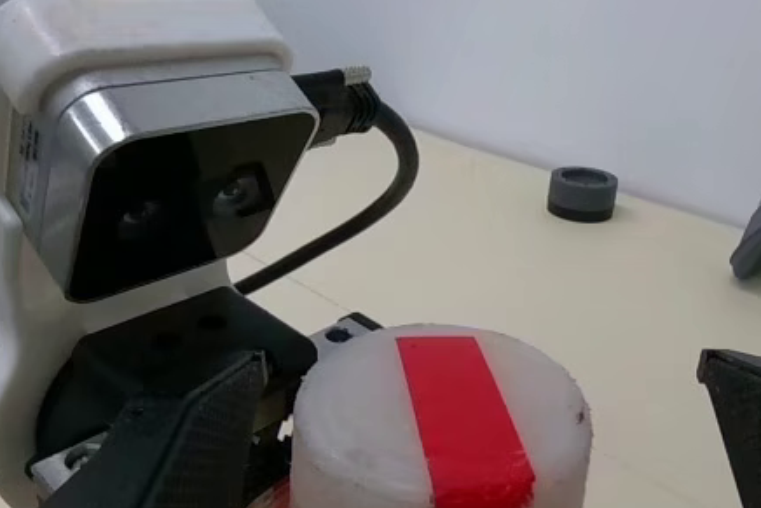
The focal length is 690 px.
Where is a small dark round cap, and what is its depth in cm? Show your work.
Position in the image: (583, 192)
Opposite edges: (550, 190), (615, 198)
Size in the image = √((615 − 550)² + (198 − 190)²) = 65 px
Real size ≈ 5.7 cm
Depth = focal length × real size / size in the image = 690 × 5.7 / 65 = 60.5 cm
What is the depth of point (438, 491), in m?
0.084
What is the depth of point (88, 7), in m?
0.104
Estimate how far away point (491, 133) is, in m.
0.770
